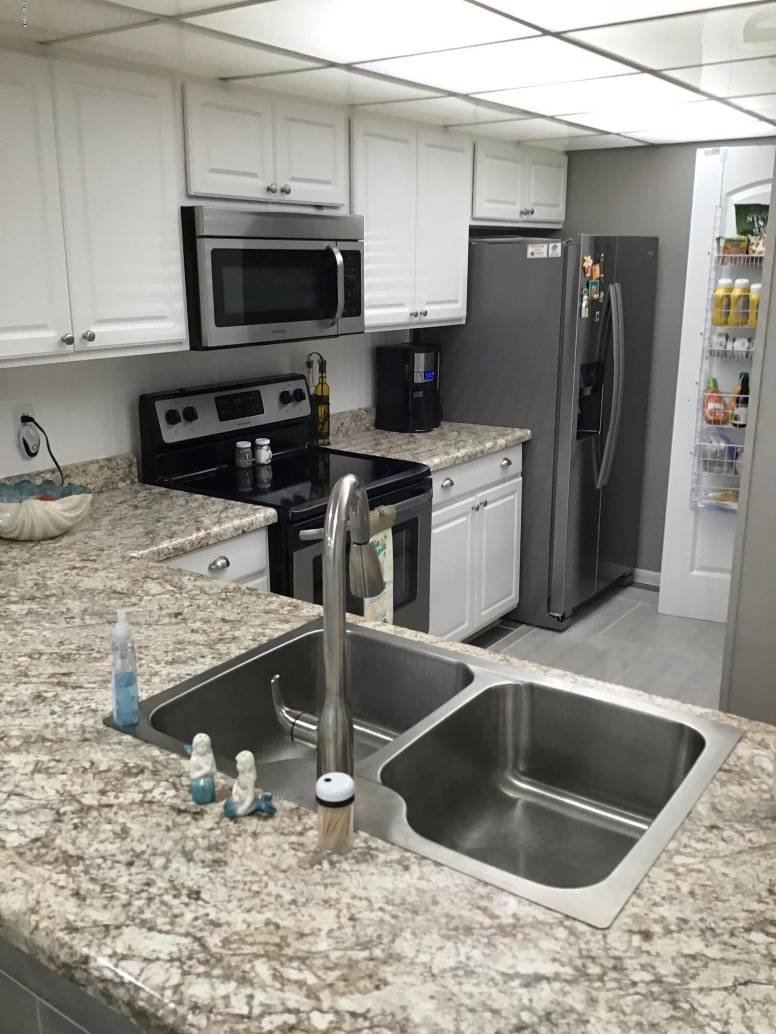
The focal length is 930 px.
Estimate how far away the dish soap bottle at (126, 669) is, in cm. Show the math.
Edges: (123, 610), (125, 728)
Real size ≈ 18.8 cm
Size in the image = √((125 - 123)² + (728 - 610)²) = 118 px
Distance = focal length · real size / size in the image = 930 · 18.8 / 118 = 148.2 cm
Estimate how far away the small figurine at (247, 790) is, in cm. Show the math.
Edges: (247, 750), (247, 816)
Real size ≈ 8.8 cm
Size in the image = 816 - 750 = 66 px
Distance = focal length · real size / size in the image = 930 · 8.8 / 66 = 124.0 cm
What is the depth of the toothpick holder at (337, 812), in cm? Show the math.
Edges: (335, 772), (335, 853)
Real size ≈ 10.0 cm
Size in the image = 853 - 772 = 81 px
Distance = focal length · real size / size in the image = 930 · 10.0 / 81 = 114.8 cm
